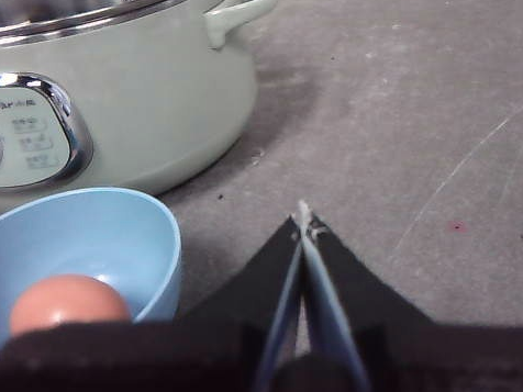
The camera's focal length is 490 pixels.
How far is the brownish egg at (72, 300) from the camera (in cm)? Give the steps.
True span ≈ 5.0 cm
Edge pixels: (12, 309), (119, 294)
Span in the image = √((119 − 12)² + (309 − 294)²) = 108 px
Distance = focal length × true span ÷ span in the image = 490 × 5.0 ÷ 108 = 22.7 cm
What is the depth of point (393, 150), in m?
0.378
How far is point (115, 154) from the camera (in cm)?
30.1
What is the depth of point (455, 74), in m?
0.474
